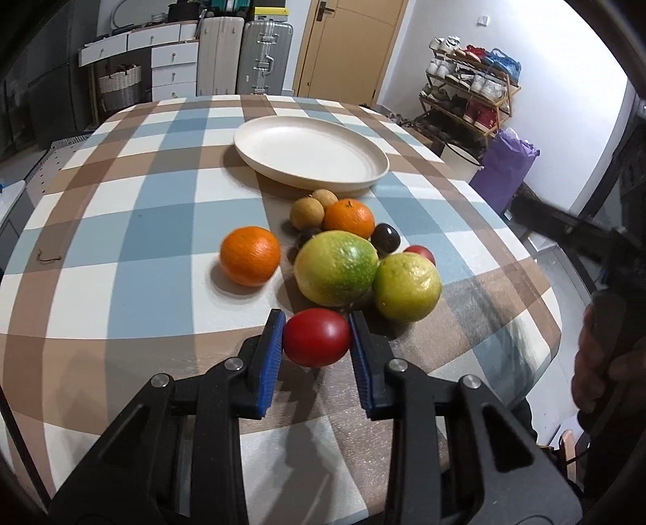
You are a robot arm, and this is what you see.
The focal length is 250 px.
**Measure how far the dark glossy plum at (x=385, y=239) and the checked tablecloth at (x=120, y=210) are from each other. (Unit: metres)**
roughly 0.298 metres

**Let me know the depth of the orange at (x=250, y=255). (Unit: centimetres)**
17.3 centimetres.

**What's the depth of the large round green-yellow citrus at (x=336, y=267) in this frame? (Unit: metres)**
Looks like 0.166 metres.

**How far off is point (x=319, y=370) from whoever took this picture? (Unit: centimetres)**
16.3 centimetres or so.

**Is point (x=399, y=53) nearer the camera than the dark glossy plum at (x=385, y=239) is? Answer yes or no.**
no

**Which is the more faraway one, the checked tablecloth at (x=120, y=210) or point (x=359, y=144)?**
It would be point (x=359, y=144).

